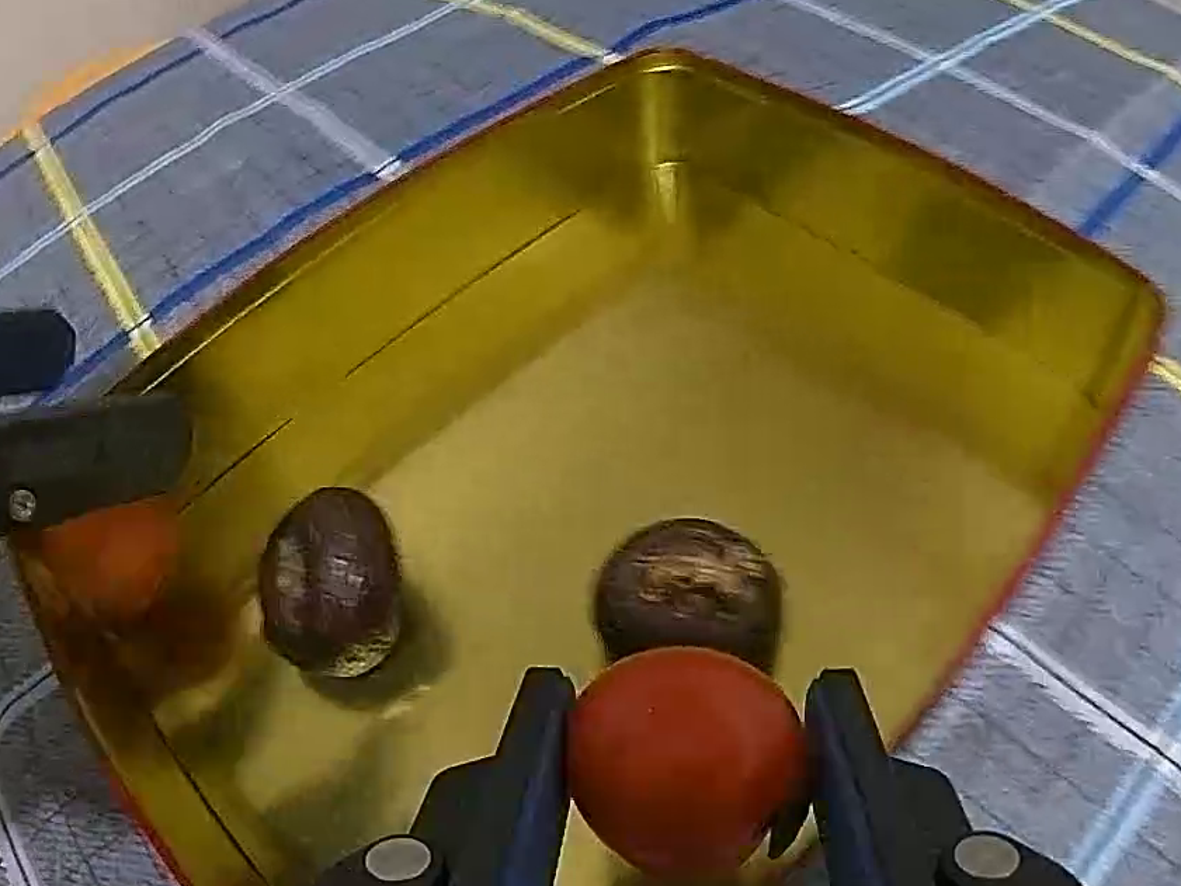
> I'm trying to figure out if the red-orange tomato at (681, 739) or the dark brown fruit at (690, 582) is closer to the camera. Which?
red-orange tomato
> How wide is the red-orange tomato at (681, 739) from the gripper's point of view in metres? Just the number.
0.029
